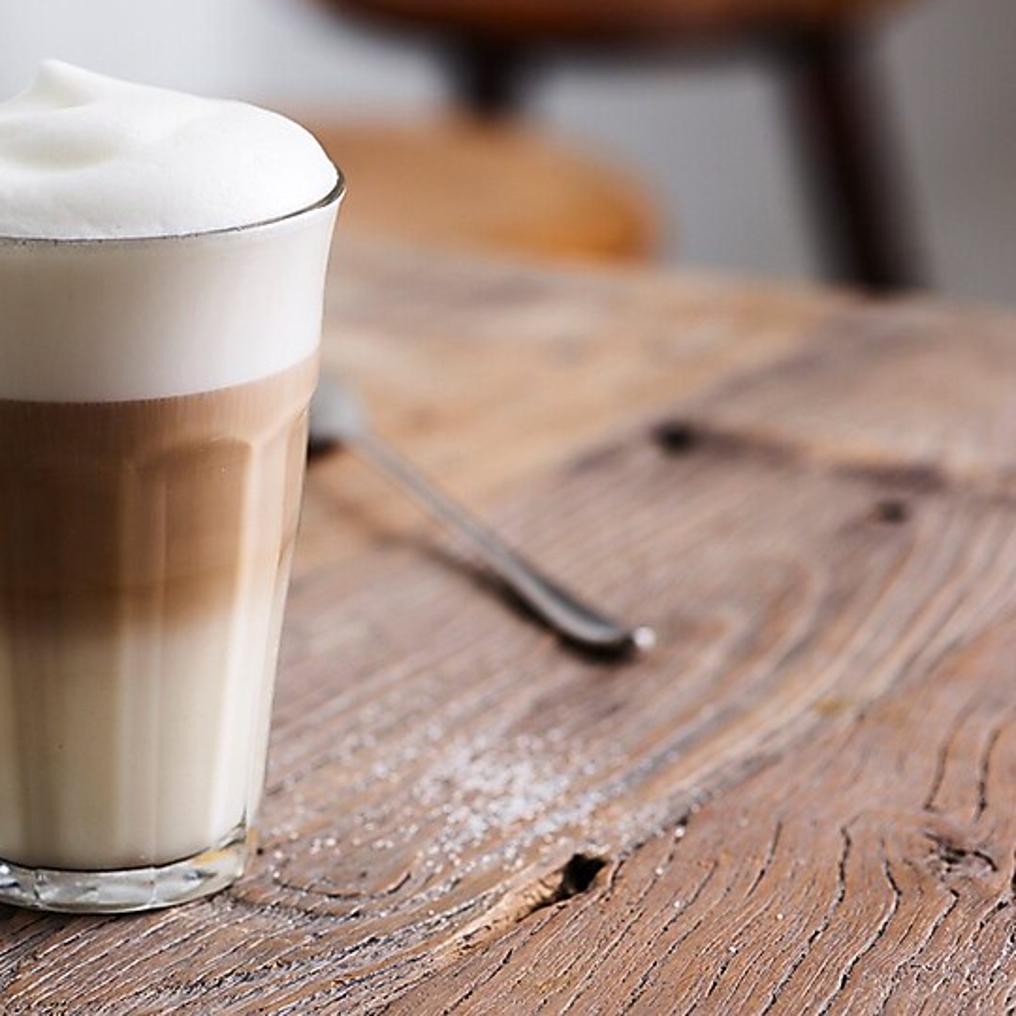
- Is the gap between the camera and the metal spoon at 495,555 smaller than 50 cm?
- no
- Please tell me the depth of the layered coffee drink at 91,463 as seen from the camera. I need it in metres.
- ~0.541 m
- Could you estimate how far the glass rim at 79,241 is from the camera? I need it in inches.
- ~20.5 in
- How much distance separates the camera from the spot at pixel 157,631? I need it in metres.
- ~0.558 m
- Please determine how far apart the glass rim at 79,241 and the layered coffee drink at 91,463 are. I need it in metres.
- ~0.041 m
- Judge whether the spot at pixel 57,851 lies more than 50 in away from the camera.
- no
